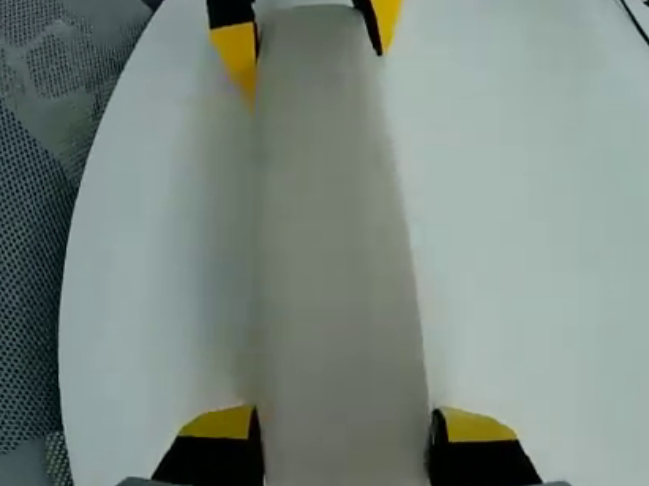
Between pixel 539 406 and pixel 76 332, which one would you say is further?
pixel 76 332

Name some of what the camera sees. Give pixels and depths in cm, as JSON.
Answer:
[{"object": "case", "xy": [335, 256], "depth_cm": 10.4}, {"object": "round white table", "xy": [575, 256], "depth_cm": 13.3}]

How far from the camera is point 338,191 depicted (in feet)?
0.365

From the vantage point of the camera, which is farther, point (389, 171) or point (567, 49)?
point (567, 49)

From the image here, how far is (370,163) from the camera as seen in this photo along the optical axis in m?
0.116

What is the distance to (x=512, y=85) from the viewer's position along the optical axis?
0.555ft

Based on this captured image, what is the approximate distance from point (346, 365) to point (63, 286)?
16.0 centimetres

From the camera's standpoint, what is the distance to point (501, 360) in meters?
0.121

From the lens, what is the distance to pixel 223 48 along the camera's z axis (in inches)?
5.37

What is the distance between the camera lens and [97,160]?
168 millimetres

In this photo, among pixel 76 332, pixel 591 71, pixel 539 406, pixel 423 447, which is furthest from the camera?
pixel 591 71

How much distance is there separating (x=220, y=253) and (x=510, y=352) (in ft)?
0.442

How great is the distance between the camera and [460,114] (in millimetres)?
161

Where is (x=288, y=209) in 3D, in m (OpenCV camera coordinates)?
(-0.012, -0.011, 0.110)

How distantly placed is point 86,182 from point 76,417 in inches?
5.30

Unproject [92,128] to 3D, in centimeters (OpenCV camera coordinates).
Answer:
(-16.9, -8.6, 19.0)

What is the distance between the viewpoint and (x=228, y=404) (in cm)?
12.2

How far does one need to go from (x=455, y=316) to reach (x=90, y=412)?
0.182 m
